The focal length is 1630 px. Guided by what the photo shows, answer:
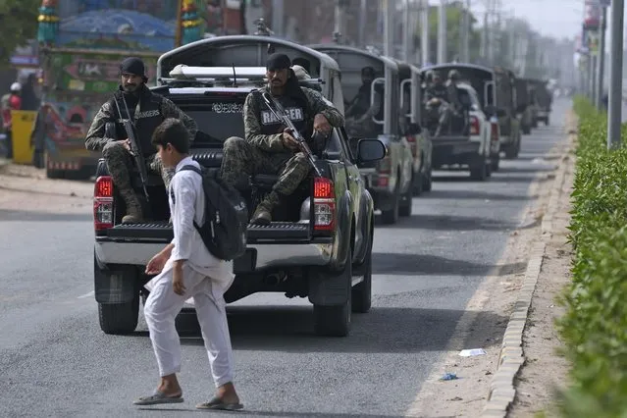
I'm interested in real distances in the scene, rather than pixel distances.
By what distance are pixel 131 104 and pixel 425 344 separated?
8.83ft

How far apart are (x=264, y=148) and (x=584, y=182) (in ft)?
11.5

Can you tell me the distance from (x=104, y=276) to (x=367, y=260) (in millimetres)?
2447

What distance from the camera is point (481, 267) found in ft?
55.3

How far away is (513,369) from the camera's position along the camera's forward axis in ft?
30.0

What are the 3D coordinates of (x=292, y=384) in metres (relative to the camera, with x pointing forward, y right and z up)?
(9.40, -0.12, -1.01)

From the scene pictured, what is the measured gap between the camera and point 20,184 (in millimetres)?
30375

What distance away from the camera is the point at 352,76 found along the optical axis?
23688 mm

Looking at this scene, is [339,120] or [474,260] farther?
[474,260]

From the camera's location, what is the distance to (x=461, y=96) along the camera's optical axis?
34094 millimetres

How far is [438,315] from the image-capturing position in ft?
41.9

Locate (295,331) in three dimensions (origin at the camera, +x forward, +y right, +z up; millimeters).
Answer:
(11805, -128, -884)

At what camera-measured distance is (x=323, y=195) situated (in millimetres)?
10883

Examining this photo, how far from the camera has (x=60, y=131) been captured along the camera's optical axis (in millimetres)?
30000

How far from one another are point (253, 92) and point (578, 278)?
153 inches

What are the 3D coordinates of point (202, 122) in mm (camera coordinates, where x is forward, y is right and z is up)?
(12133, -824, 646)

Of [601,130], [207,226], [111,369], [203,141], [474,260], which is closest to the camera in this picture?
[207,226]

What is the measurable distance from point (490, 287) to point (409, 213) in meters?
9.62

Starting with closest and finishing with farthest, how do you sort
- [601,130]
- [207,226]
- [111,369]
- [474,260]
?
[207,226] < [111,369] < [474,260] < [601,130]

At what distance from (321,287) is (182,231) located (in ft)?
9.94

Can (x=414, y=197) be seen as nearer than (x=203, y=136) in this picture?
No

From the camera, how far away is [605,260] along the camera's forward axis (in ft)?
23.5

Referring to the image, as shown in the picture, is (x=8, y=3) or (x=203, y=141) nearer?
(x=203, y=141)
